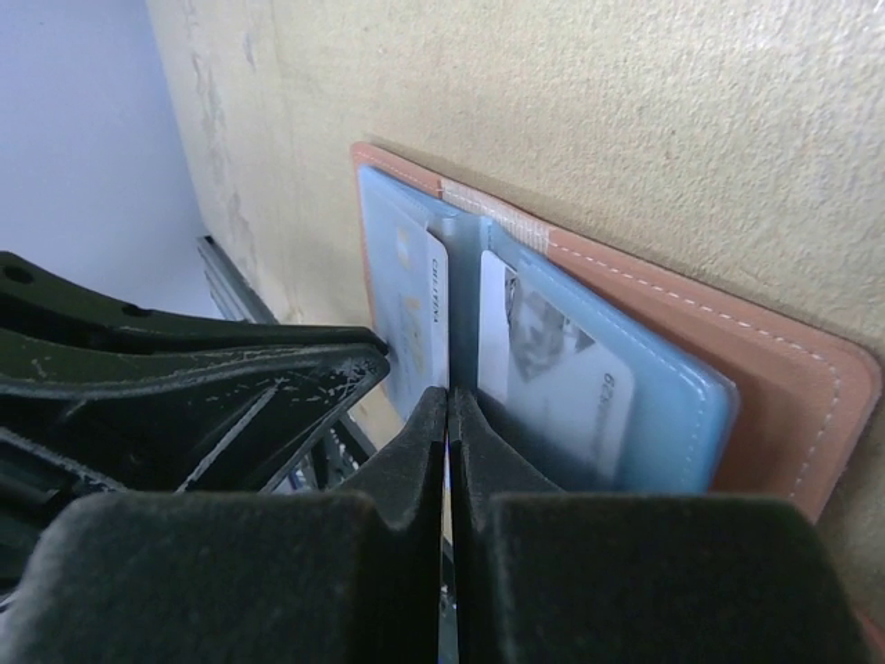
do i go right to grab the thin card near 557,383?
yes

